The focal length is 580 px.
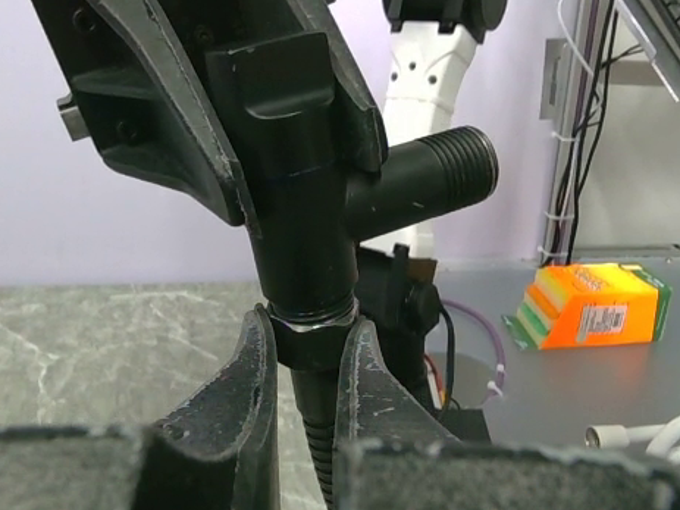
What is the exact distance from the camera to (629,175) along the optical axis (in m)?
0.868

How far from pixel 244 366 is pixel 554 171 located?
0.743 meters

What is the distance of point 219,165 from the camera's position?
11.4cm

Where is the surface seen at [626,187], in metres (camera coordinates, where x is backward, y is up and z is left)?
(-0.875, 0.104, -0.440)

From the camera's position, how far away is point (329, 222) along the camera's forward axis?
0.408ft

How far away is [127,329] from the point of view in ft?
2.259

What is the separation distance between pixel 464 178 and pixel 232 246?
71.3cm

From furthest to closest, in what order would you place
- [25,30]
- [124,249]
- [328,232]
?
[124,249], [25,30], [328,232]

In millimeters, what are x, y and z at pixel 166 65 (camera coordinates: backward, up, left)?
(-120, 39, 36)

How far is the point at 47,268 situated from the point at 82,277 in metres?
0.051

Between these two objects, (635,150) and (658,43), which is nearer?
(658,43)

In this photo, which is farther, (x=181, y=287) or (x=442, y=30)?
(x=181, y=287)

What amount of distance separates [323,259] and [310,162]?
22 mm

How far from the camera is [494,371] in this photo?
23.24 inches

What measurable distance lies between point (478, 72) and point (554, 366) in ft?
1.277

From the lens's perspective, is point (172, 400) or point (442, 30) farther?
point (172, 400)

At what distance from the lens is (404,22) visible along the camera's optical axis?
1.591 ft

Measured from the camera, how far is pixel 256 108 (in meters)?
0.113

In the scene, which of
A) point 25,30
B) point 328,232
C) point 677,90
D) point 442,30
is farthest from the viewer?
point 25,30

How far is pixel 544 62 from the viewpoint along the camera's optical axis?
0.746 m

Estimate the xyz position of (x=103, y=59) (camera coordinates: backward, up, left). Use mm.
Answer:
(-160, 54, 66)

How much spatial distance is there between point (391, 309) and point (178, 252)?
0.444 metres

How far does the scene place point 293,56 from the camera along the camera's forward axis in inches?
4.48
